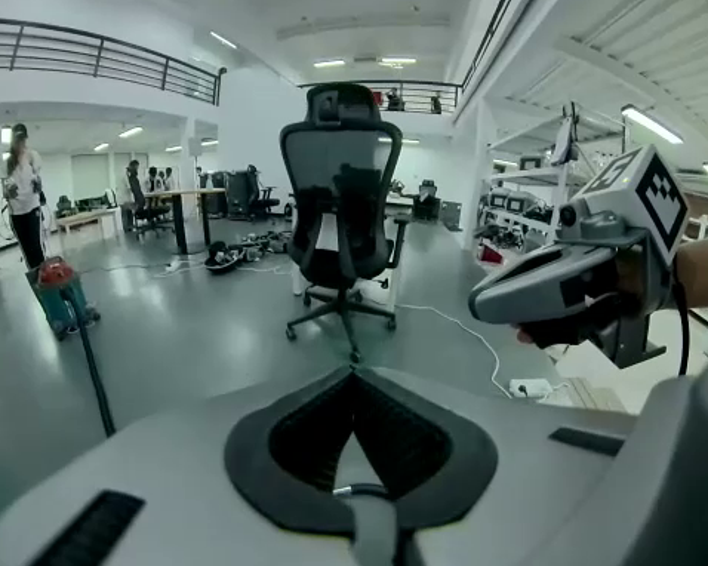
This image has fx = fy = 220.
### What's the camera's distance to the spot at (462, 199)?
approx. 612.8 cm

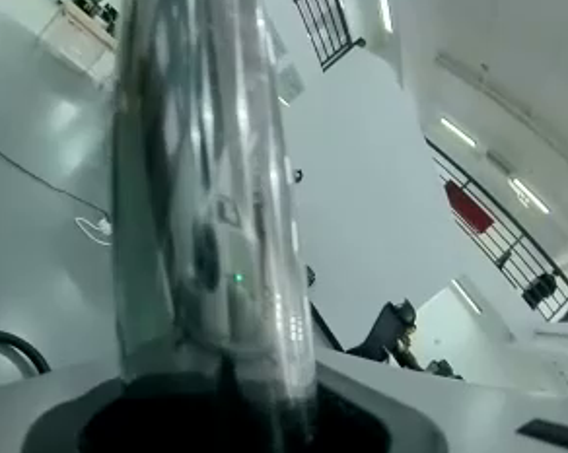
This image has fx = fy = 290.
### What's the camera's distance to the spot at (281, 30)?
approx. 405.0 cm

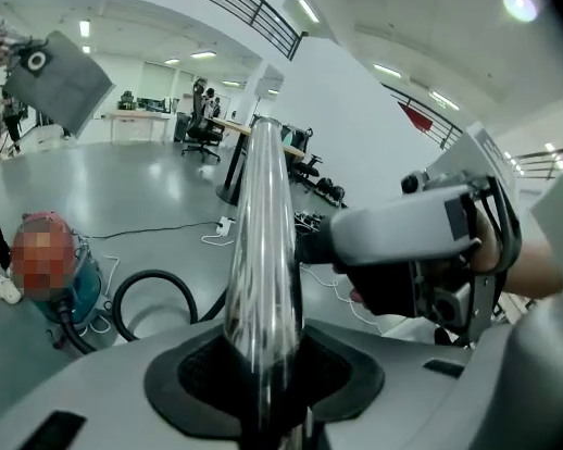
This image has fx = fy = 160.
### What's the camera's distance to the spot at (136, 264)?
approx. 71.1 cm

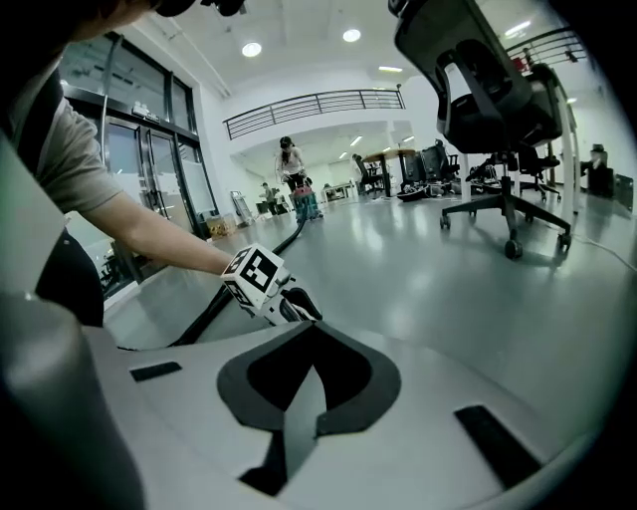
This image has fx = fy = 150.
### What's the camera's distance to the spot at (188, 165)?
approx. 260.5 cm

